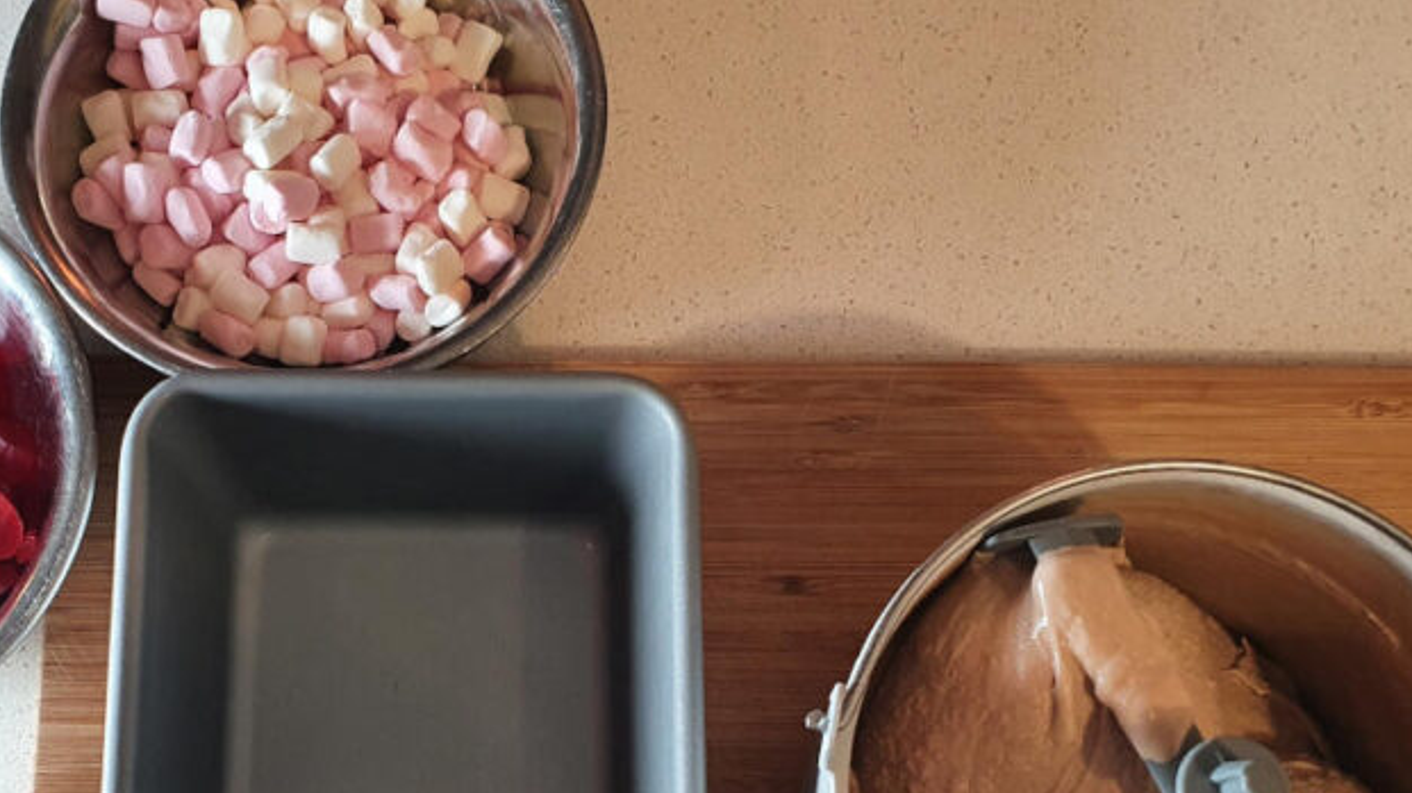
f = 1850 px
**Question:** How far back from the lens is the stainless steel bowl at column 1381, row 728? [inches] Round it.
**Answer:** roughly 16 in

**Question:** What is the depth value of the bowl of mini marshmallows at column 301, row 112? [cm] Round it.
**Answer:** roughly 47 cm

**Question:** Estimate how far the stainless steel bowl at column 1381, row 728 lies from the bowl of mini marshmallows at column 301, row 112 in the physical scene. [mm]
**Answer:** roughly 296 mm

